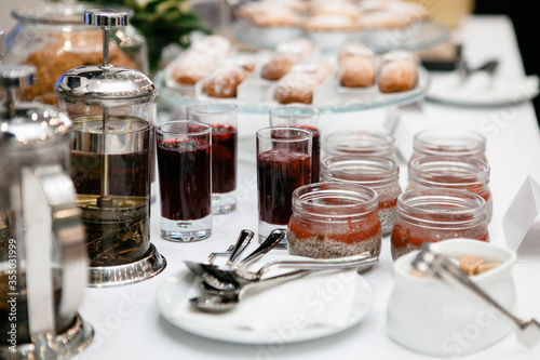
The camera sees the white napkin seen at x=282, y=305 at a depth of 799 mm.
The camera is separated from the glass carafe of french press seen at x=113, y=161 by 842 mm.
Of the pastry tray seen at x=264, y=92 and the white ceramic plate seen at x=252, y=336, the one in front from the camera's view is the white ceramic plate.
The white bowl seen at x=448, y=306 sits 748 mm from the camera.
